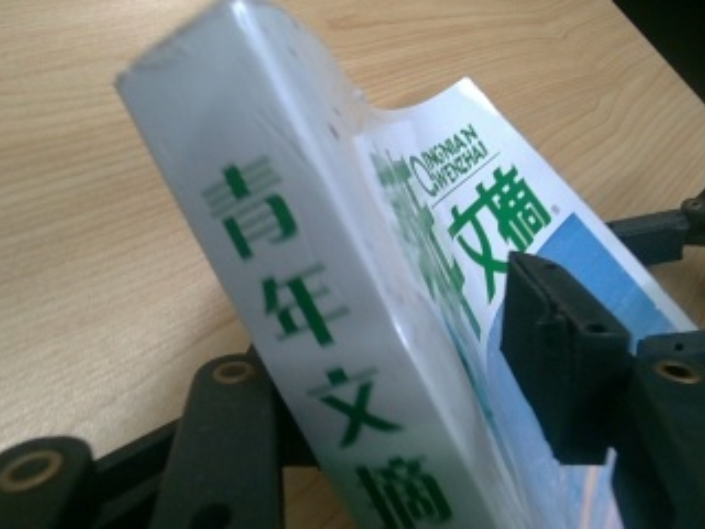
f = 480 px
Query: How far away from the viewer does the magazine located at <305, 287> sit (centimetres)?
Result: Approx. 6.1 cm.
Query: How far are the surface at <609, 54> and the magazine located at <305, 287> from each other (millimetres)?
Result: Approx. 355 mm.
